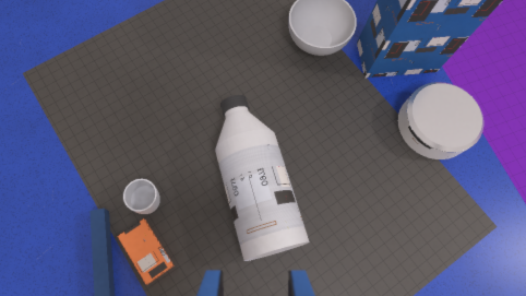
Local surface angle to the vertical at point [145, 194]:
90°
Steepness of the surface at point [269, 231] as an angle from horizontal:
9°
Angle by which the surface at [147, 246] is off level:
0°
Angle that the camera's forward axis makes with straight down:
20°
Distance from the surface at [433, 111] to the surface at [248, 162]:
9 inches
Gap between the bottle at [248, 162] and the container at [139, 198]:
3 inches
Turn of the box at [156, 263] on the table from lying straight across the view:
54°
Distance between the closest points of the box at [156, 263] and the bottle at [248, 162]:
3 inches
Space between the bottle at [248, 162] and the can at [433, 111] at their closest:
6 inches
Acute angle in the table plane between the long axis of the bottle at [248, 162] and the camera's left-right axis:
74°
